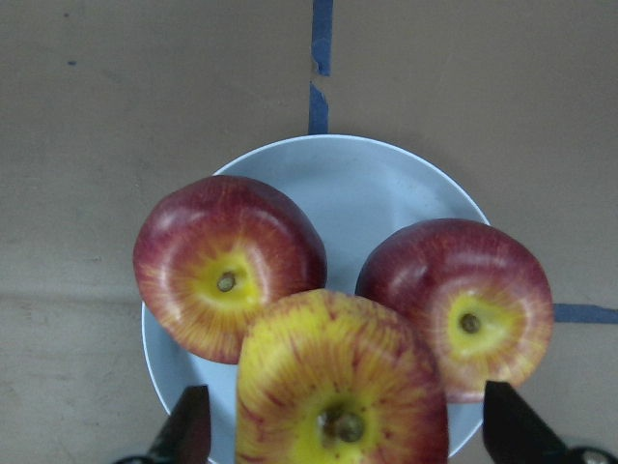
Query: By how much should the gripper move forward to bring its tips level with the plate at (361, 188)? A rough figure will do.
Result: Around 8 cm
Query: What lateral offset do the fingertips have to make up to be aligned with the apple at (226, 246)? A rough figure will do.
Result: Left by 4 cm
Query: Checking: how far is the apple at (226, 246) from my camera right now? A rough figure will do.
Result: Around 17 cm
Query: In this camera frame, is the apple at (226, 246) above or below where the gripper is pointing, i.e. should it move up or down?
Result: Up
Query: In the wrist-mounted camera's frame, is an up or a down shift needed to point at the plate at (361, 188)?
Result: Up
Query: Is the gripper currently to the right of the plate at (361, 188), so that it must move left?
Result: No
